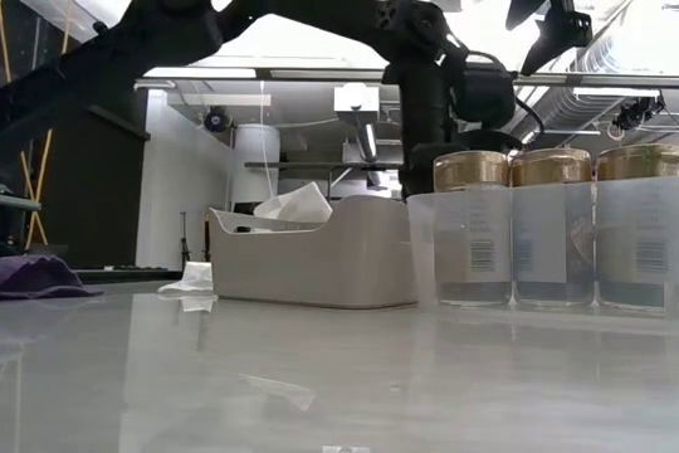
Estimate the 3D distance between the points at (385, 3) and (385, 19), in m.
0.02
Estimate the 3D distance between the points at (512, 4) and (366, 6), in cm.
16.0
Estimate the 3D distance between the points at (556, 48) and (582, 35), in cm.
4.1
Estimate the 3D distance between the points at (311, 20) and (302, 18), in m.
0.01
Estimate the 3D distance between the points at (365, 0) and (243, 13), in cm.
14.2
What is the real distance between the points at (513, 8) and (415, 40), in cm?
10.8
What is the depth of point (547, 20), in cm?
47.4
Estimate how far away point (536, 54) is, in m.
0.46
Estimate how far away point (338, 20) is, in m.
0.46
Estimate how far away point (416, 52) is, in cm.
46.6
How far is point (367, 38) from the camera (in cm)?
47.6
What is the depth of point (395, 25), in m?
0.45
